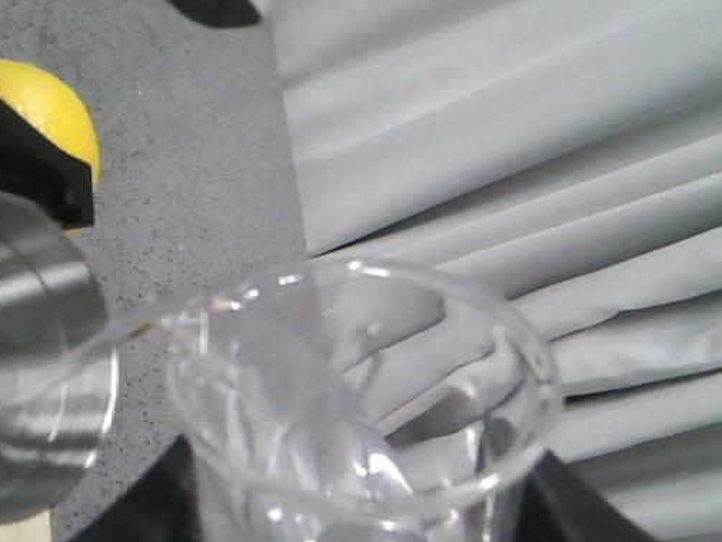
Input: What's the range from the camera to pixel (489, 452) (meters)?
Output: About 0.098 meters
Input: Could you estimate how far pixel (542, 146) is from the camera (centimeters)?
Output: About 60.6 centimeters
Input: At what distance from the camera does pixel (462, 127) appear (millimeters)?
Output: About 632 millimeters
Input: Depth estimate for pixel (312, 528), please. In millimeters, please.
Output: About 107 millimeters
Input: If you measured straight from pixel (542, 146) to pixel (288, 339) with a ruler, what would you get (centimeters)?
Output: About 48.2 centimeters
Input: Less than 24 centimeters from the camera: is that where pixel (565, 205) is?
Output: No
